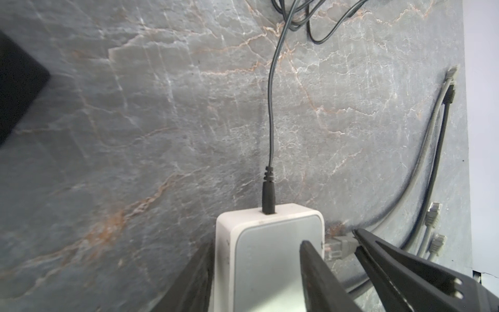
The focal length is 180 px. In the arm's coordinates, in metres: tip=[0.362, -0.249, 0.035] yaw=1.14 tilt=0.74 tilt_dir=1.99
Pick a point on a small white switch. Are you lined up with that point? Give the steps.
Small white switch: pixel (269, 257)
Where the gripper would land, going straight down: (251, 255)
Error right in the picture ≈ 0.008 m
Error up in the picture ≈ -0.001 m
Picture right, in the arm's axes = (cos(yaw), sin(yaw)) = (cos(1.14), sin(1.14)) = (0.418, 0.909)
Picture up, in the arm's axes = (-sin(yaw), cos(yaw)) = (-0.909, 0.418)
Move = error right * picture right + error up * picture up = 0.008 * (0.418, 0.909) + (-0.001) * (-0.909, 0.418) = (0.004, 0.007) m
Goal = tip + move = (0.362, -0.249) + (0.004, 0.007) = (0.366, -0.242) m
Distance to move = sqrt(0.004^2 + 0.007^2) = 0.008 m
Lined up (within 0.02 m)? 0.008 < 0.02, so yes
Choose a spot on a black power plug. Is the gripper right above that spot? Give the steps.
Black power plug: pixel (269, 197)
Where the gripper would land, going straight down: (251, 255)
Error right in the picture ≈ 0.014 m
Error up in the picture ≈ 0.027 m
Picture right, in the arm's axes = (cos(yaw), sin(yaw)) = (cos(1.14), sin(1.14)) = (0.418, 0.909)
Picture up, in the arm's axes = (-sin(yaw), cos(yaw)) = (-0.909, 0.418)
Move = error right * picture right + error up * picture up = 0.014 * (0.418, 0.909) + 0.027 * (-0.909, 0.418) = (-0.019, 0.024) m
Goal = tip + move = (0.362, -0.249) + (-0.019, 0.024) = (0.343, -0.225) m
Distance to move = sqrt((-0.019)^2 + 0.024^2) = 0.031 m
Lined up (within 0.02 m)? 0.031 >= 0.02, so no
